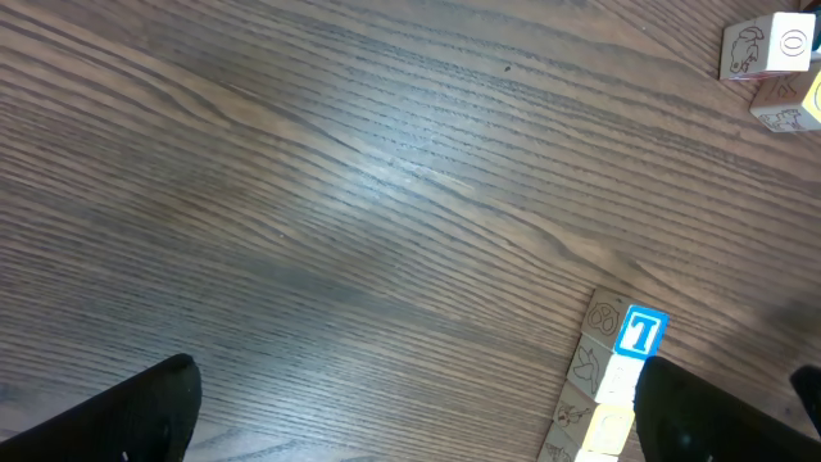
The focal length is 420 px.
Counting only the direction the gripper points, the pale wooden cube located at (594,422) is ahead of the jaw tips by 0.096m.
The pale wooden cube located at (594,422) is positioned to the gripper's right.
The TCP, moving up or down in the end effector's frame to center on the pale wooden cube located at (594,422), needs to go 0.132m down.
